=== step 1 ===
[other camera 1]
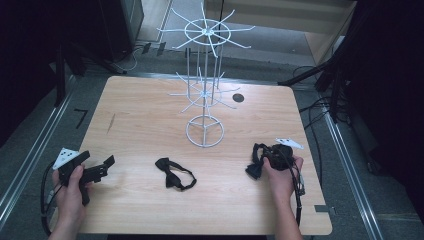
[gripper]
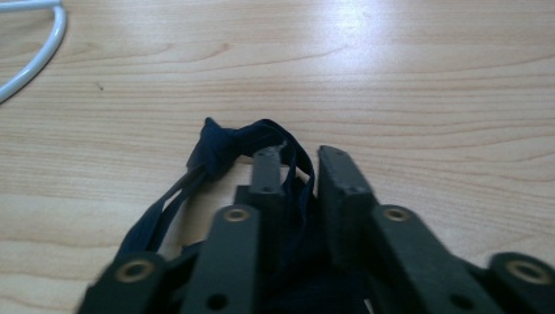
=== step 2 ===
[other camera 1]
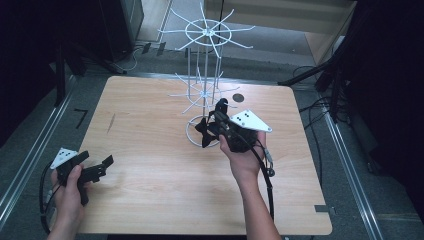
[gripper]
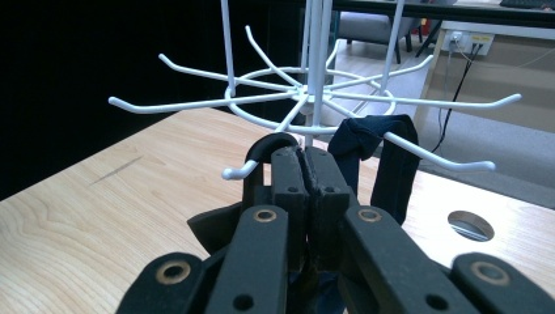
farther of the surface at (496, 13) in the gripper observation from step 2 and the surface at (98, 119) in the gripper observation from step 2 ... The surface at (98, 119) in the gripper observation from step 2.
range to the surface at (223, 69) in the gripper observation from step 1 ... 0.149 meters.
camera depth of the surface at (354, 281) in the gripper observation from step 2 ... 0.072 meters.
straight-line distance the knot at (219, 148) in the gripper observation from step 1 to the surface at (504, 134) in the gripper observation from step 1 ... 0.118 meters.
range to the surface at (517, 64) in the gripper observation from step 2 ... 1.092 meters.
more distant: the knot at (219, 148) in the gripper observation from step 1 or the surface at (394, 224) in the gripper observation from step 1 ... The knot at (219, 148) in the gripper observation from step 1.
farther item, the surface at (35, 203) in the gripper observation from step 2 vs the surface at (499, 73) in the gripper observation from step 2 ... The surface at (499, 73) in the gripper observation from step 2.
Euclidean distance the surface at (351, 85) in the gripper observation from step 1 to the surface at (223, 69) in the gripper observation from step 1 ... 0.066 meters.
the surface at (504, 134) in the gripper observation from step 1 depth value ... 0.119 meters.
